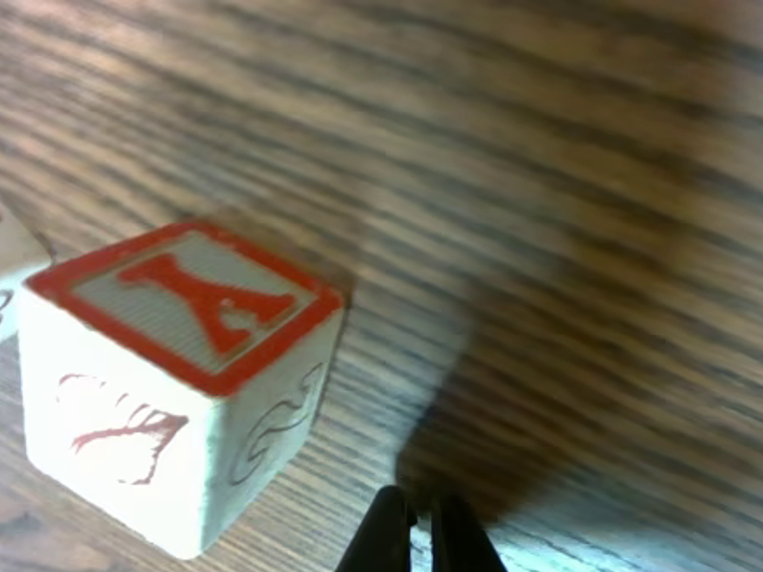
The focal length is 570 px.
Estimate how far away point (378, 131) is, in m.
0.073
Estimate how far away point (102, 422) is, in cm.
6.8
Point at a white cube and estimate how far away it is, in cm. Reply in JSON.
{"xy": [180, 333], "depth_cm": 6.7}
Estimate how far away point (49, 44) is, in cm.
8.5
